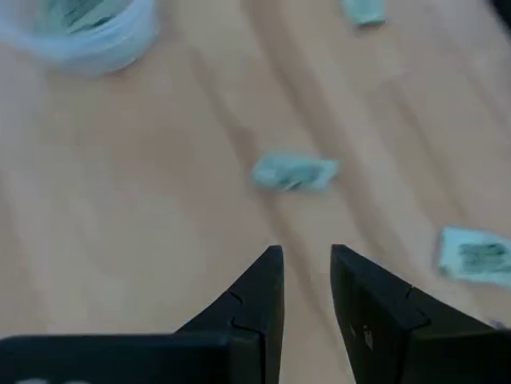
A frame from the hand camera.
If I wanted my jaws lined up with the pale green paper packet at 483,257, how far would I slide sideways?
123 mm right

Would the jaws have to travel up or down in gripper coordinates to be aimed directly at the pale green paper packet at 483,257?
down

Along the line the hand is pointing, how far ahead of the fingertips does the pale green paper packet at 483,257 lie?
94 mm

